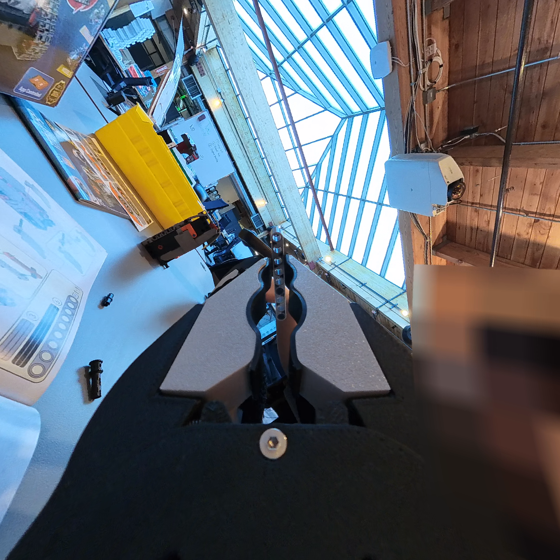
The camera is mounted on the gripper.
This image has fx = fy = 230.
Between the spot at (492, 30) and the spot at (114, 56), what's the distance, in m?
4.20
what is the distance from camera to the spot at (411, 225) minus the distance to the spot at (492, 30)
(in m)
1.12
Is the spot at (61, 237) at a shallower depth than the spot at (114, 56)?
Yes.
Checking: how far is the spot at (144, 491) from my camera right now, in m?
0.04
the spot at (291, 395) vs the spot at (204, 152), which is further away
spot at (204, 152)
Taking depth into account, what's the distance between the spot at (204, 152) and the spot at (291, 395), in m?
3.71
